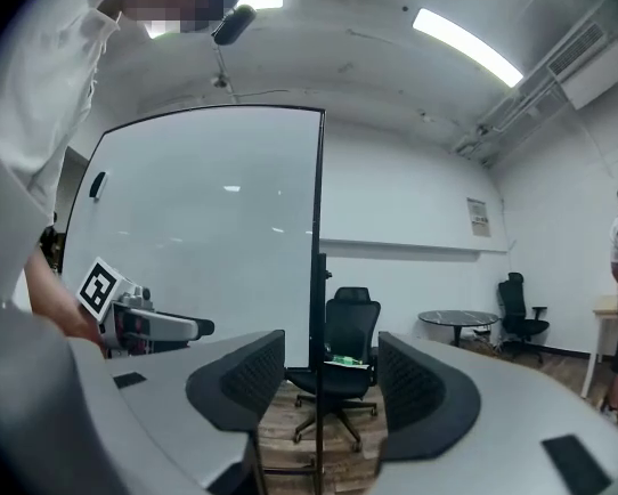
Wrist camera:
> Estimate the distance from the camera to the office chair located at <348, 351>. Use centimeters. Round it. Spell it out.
one hundred thirty-three centimetres
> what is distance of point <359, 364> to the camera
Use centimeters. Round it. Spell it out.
one hundred twenty centimetres
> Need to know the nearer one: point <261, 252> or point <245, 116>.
point <261, 252>
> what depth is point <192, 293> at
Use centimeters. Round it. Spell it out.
forty-four centimetres
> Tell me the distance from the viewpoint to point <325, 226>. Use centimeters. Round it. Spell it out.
one hundred seventy-nine centimetres
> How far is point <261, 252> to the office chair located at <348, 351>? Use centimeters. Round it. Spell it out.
one hundred thirty-two centimetres
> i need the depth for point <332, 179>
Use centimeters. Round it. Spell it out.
one hundred ninety centimetres
